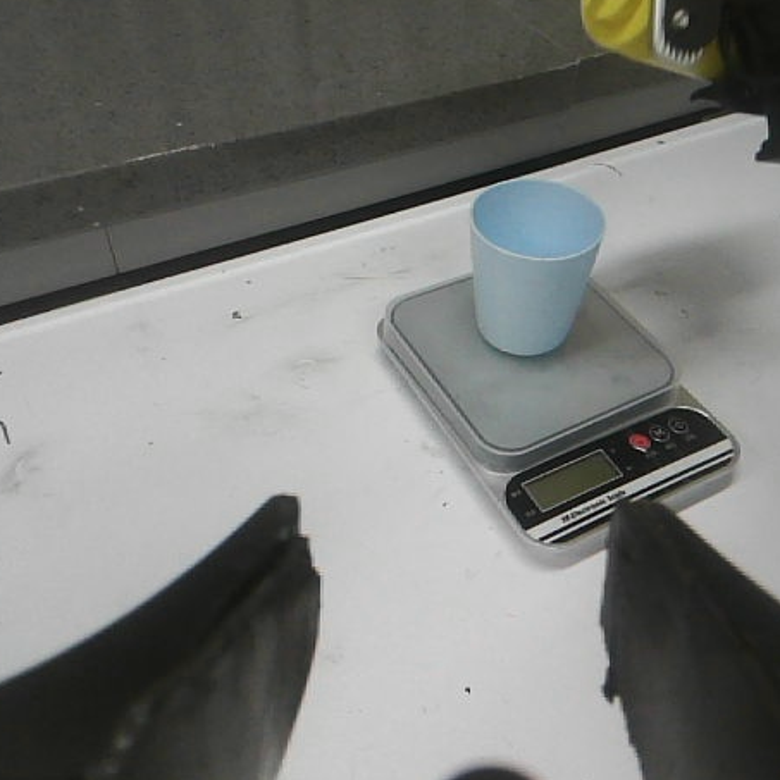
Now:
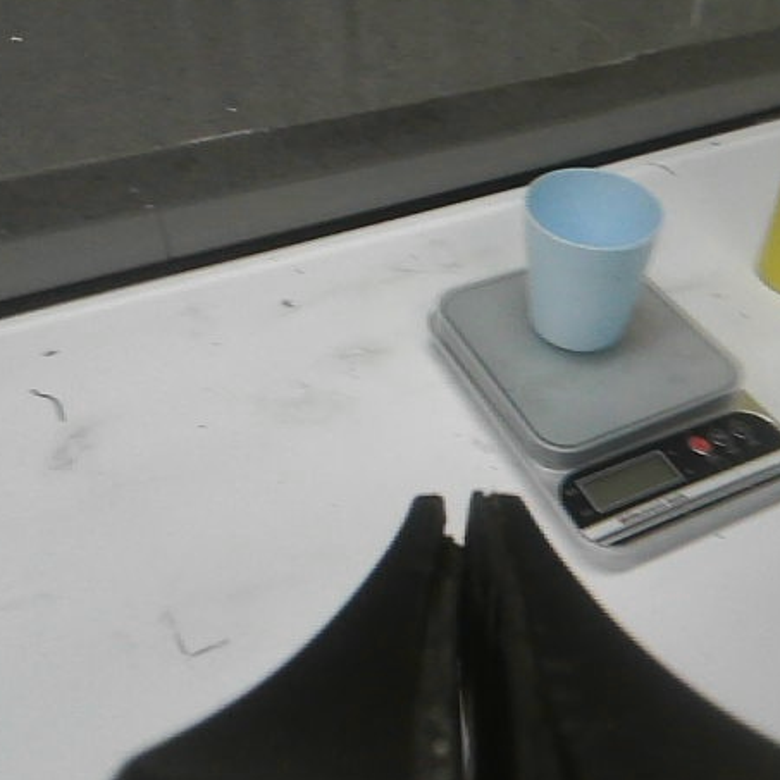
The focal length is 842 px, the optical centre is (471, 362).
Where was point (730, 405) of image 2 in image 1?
[670, 401]
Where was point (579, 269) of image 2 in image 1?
[517, 278]
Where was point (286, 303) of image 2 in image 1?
[235, 315]
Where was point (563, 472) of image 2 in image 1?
[509, 475]
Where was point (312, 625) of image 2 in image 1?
hidden
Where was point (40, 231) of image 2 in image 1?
out of view
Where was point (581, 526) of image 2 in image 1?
[525, 526]
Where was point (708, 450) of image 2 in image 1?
[647, 446]
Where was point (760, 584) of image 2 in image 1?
hidden
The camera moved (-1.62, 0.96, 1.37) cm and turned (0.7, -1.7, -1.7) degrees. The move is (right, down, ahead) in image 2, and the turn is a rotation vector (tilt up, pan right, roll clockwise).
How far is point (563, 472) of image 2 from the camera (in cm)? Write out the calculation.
In image 1: (509, 475)
Lens distortion: small
Without the rotation = (509, 475) rotated by (-0.7, 1.7, 1.7) degrees = (531, 487)
Parallax in x = 531 − 563 = -32 px
Pixels from centre = 531 − 471 = 60 px
Depth = (focal length × move right − pixels from centre × move ahead) / parallax = (842 × (-1.62) − 60 × 1.37) / (-32) = (-1364.04 − 82.2) / (-32) = -1446.24 / (-32) = 45.2 cm
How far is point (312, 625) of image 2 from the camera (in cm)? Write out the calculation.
In image 1: hidden, so can't triangulate
Depth ≈ 39.8 cm
